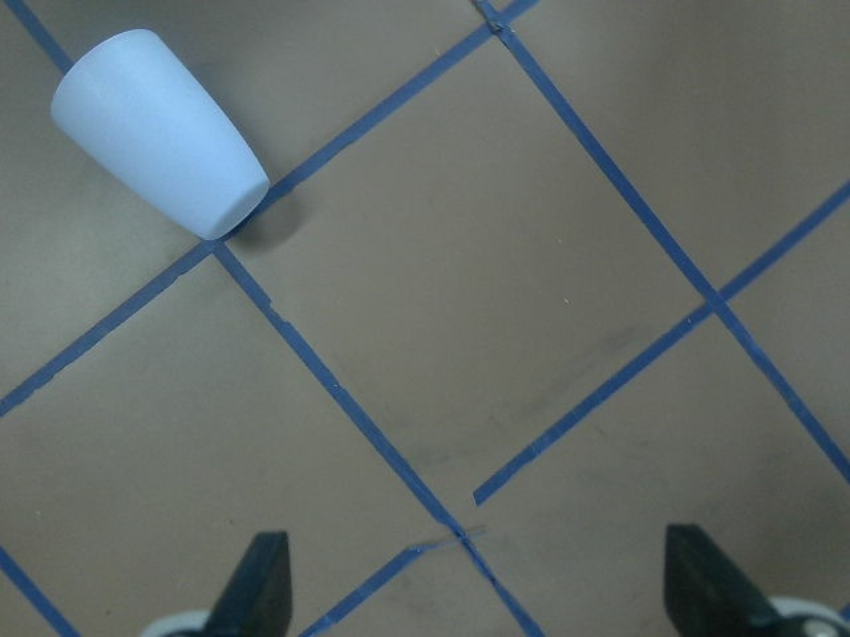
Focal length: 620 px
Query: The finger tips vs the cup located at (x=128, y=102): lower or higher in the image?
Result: lower
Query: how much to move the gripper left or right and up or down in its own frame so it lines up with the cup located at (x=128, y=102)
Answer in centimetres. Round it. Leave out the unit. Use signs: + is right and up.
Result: -17, 16
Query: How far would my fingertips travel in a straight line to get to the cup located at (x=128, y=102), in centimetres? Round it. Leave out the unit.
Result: 29
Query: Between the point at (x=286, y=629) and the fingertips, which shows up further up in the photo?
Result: the fingertips
